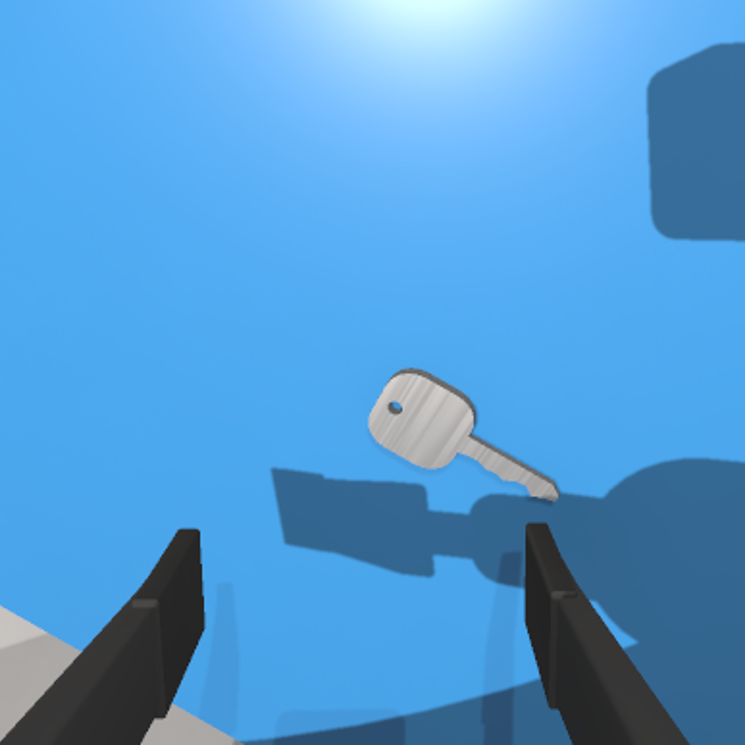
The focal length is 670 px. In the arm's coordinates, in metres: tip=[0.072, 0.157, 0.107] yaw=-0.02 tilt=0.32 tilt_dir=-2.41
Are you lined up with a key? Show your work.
Key: at (441, 430)
Spot straight below the gripper: (394, 497)
Error right in the picture ≈ 0.013 m
Error up in the picture ≈ 0.026 m
Picture right, in the arm's axes = (cos(yaw), sin(yaw)) = (cos(-0.02), sin(-0.02)) = (1.000, -0.020)
Picture up, in the arm's axes = (-sin(yaw), cos(yaw)) = (0.020, 1.000)
Move = error right · picture right + error up · picture up = 0.013 · (1.000, -0.020) + 0.026 · (0.020, 1.000) = (0.014, 0.026) m
Goal = tip + move = (0.072, 0.157) + (0.014, 0.026) = (0.086, 0.183) m
Distance to move = √(0.014² + 0.026²) = 0.030 m
Lined up (within 0.02 m)? 0.030 ≥ 0.02, so no
